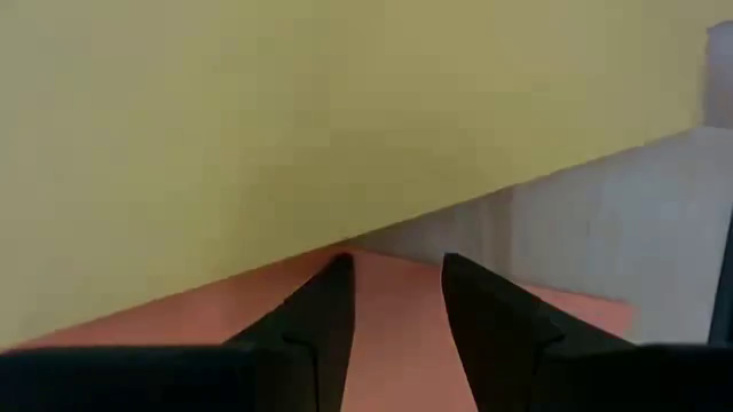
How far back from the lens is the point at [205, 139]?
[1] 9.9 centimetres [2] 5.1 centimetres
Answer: [1]
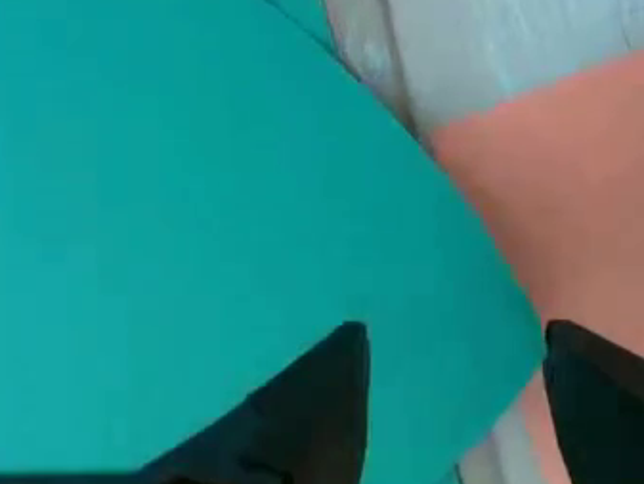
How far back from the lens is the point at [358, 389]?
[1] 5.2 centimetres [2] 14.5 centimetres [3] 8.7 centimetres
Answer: [3]
